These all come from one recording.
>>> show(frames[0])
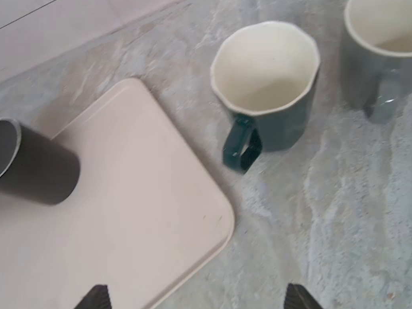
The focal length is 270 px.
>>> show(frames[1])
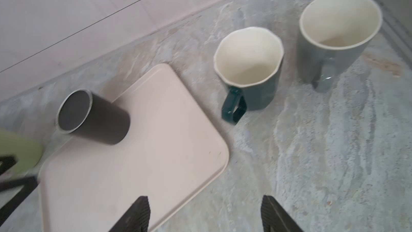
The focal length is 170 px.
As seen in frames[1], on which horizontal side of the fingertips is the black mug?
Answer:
Left.
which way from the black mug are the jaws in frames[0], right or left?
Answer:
Right.
